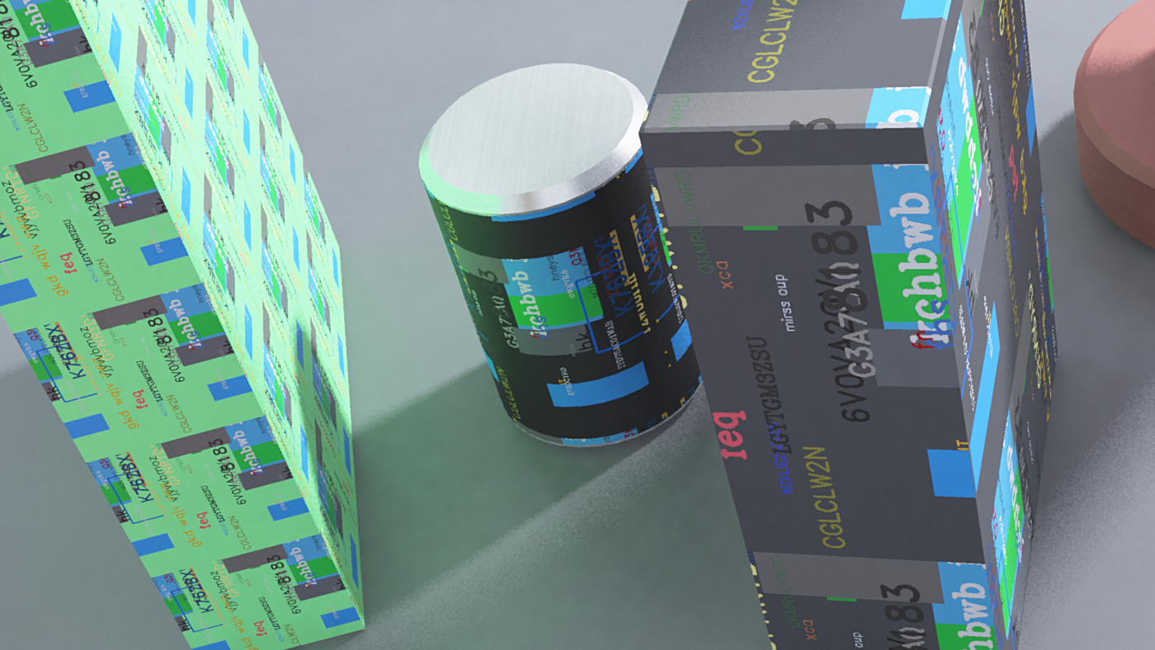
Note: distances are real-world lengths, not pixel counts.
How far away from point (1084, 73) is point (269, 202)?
28.7cm

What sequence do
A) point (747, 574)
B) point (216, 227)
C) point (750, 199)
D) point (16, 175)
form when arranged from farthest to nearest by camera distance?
point (747, 574) → point (216, 227) → point (16, 175) → point (750, 199)

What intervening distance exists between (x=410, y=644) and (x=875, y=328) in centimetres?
22.6

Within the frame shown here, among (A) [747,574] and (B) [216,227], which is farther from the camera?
(A) [747,574]

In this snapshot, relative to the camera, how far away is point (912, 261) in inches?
17.34

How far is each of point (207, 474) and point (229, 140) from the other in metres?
0.110

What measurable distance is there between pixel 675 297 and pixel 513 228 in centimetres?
7.0

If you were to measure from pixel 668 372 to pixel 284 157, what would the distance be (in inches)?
6.47

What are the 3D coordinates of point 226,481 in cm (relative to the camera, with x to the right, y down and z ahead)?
(-10.2, 4.6, 58.1)

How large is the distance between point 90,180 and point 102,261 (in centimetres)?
2.6

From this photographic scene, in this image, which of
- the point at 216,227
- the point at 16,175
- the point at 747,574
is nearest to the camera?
the point at 16,175

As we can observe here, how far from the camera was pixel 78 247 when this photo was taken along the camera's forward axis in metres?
0.521

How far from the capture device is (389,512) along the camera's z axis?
66.7cm

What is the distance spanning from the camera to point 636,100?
0.619 meters

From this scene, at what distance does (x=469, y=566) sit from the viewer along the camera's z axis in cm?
64.0

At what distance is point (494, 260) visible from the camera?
2.009 ft

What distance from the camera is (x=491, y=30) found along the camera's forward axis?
87.2 cm

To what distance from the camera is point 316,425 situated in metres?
0.639

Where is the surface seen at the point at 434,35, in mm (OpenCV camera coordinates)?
(-63, -128, 879)

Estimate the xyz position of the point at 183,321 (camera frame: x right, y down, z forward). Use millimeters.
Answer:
(-107, -1, 541)

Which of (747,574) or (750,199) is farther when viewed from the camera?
(747,574)

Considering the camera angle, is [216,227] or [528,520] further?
[528,520]

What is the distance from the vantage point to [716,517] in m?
0.632
